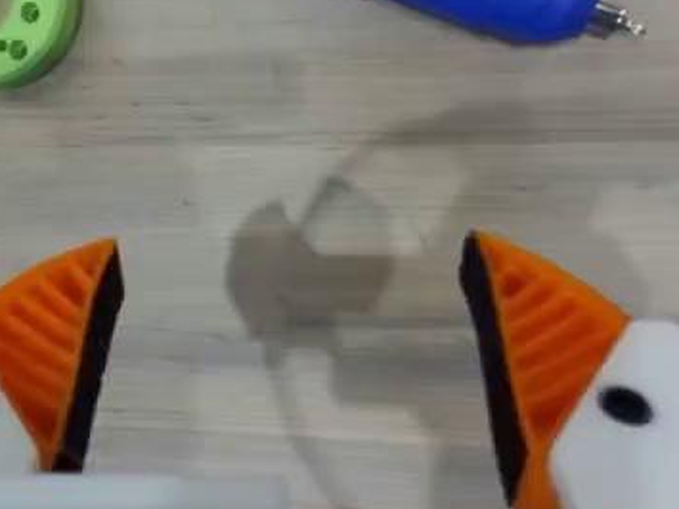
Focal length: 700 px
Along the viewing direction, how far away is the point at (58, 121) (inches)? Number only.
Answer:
13.6
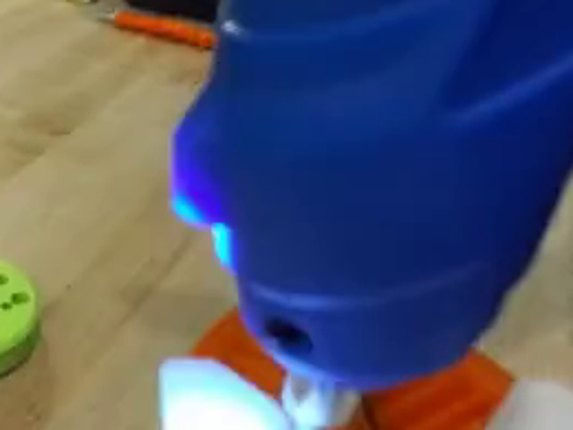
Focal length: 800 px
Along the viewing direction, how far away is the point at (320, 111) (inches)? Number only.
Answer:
4.3
